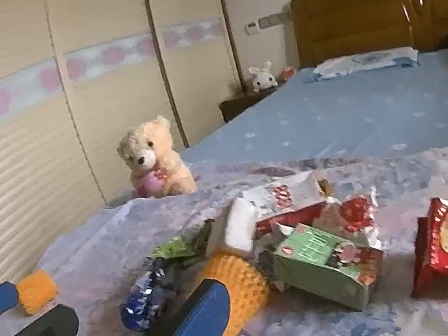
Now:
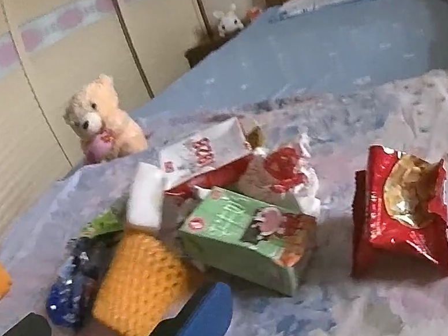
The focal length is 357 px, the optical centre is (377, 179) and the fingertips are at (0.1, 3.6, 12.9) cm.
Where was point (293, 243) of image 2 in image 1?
[367, 269]
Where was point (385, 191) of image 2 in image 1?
[441, 231]
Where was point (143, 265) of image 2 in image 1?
[235, 281]
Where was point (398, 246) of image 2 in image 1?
out of view
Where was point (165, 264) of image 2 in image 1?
[254, 282]
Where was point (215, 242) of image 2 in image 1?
[305, 265]
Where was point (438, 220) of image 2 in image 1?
out of view
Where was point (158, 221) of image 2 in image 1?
[250, 247]
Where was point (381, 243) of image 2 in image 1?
[438, 268]
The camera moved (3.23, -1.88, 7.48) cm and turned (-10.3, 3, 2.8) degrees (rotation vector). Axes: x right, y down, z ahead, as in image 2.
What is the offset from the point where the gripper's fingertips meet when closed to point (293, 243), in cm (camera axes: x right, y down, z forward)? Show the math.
In image 1: (367, 269)
Lens distortion: small
With the camera's turn undone = (367, 269) rotated by (10.3, -3, -2.8) degrees = (352, 204)
Disparity in x = 352 − 293 = 59 px
Pixels from centre = 352 − 377 = -25 px
Depth = (focal length × move right − pixels from centre × move ahead) / disparity = (357 × 3.23 − (-25) × 7.48) / 59 = (1153.11 − (-187)) / 59 = 1340.11 / 59 = 22.7 cm
Right of the camera ≈ -5.5 cm
Down from the camera ≈ 4.2 cm
From the fingertips = (right, down, depth) − fingertips = (-5.5, 4.2, 22.7) − (0.1, 3.6, 12.9) = (-5.6, 0.6, 9.8) cm
Is that point where the fingertips would close? no
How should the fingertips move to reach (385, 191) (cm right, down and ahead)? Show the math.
In image 1: (441, 231)
Lens distortion: small
With the camera's turn undone = (441, 231) rotated by (10.3, -3, -2.8) degrees = (422, 164)
Disparity in x = 422 − 385 = 37 px
Pixels from centre = 422 − 377 = 45 px
Depth = (focal length × move right − pixels from centre × move ahead) / disparity = (357 × 3.23 − 45 × 7.48) / 37 = (1153.11 − 336.6) / 37 = 816.51 / 37 = 22.1 cm
Right of the camera = (x − centre x) × depth / focal length = (385 − 377) × 22.1 / 357 = 0.5 cm
Down from the camera = (y − centre y) × depth / focal length = (191 − 179) × 22.1 / 357 = 0.7 cm
From the fingertips = (right, down, depth) − fingertips = (0.5, 0.7, 22.1) − (0.1, 3.6, 12.9) = (0.4, -2.9, 9.2) cm
Is that point where the fingertips would close? no
